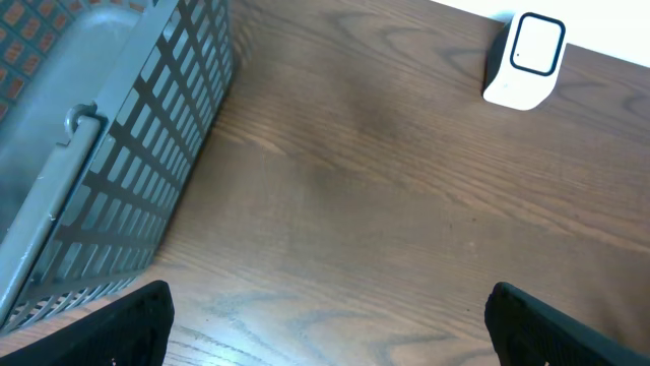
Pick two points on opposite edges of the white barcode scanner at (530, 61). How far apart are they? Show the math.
Real span ≈ 10.1 cm
Edges: (490, 51), (557, 69)
Span in the image = √((557 - 490)² + (69 - 51)²) = 69 px
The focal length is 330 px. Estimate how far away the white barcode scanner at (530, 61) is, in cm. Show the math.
Distance from the camera = focal length · real span / span in the image = 330 · 10.1 / 69 = 48.3 cm
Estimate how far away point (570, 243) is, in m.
0.489
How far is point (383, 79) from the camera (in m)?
0.527
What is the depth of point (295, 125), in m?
0.492
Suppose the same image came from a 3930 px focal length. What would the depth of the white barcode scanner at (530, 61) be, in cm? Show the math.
Distance from the camera = focal length · real span / span in the image = 3930 · 10.1 / 69 = 575.3 cm
